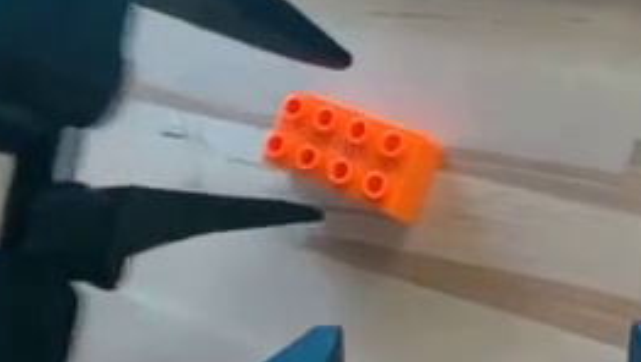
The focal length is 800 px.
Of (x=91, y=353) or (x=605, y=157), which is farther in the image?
(x=91, y=353)

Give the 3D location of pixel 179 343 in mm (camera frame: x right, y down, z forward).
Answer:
(-58, 69, 341)

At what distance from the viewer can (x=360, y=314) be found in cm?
30.1

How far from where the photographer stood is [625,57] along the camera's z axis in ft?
0.90

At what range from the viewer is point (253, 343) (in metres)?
0.32

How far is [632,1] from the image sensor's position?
0.28 metres

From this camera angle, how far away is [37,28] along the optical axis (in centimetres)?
20.6

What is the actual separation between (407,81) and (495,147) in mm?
49

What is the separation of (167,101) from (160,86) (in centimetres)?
1.0

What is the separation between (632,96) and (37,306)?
203 mm

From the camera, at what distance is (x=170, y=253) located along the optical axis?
0.36 meters

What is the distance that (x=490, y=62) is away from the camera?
11.86 inches

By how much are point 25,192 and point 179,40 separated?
6.77 inches

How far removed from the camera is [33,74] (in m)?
0.21

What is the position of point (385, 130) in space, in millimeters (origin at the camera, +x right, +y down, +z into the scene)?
(25, -18, 294)

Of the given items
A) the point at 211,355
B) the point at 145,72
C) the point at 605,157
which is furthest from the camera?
the point at 145,72

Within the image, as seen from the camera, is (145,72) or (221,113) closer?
(221,113)

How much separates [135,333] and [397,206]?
0.14 m

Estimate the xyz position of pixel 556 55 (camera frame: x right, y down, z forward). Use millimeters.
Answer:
(88, -47, 288)

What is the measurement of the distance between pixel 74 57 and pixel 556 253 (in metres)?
0.16

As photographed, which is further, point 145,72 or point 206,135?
point 145,72

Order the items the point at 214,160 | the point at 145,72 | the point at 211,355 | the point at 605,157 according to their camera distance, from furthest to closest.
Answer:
the point at 145,72, the point at 214,160, the point at 211,355, the point at 605,157

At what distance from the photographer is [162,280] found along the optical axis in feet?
1.17
